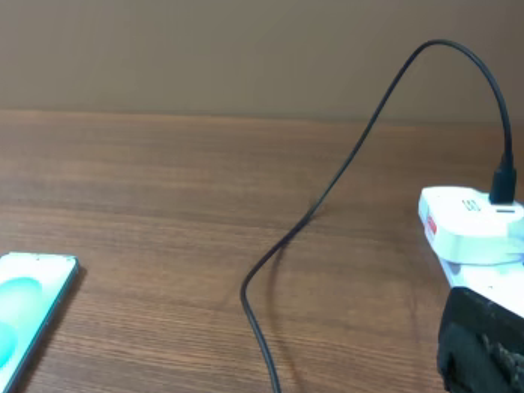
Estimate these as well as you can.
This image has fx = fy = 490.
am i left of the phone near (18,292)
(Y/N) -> N.
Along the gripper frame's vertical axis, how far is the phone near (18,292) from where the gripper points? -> Down by 18.4 cm.
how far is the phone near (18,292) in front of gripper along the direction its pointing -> Approx. 20.2 cm.
